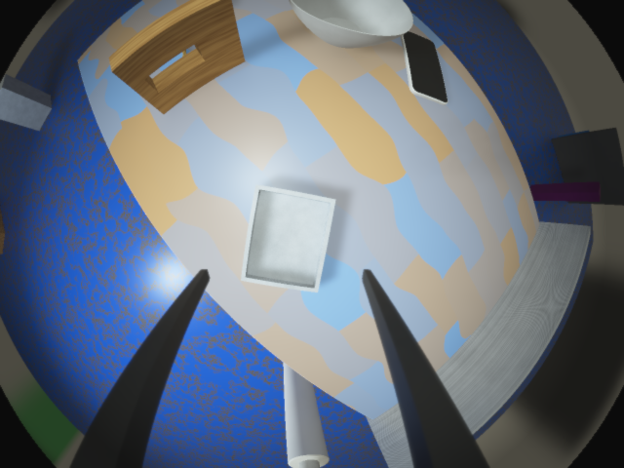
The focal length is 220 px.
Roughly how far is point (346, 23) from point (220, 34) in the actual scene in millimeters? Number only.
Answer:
207
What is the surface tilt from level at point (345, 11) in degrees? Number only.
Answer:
50
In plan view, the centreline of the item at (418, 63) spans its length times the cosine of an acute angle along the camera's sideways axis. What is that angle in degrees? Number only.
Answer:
87
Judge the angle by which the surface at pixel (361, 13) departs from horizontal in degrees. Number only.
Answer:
52
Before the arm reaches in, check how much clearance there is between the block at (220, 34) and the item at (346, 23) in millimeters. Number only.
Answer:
69
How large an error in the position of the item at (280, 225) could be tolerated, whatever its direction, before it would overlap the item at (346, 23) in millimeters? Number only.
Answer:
194
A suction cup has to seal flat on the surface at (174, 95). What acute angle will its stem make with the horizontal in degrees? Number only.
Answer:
0
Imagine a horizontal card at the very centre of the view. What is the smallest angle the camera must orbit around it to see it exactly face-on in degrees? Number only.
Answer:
9
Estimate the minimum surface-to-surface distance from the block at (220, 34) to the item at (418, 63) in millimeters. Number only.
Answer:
236
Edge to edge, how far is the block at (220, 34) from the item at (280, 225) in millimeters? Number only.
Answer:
165
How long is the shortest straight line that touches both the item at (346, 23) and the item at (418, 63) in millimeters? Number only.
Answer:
50
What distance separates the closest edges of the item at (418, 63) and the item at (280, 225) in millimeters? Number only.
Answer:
209
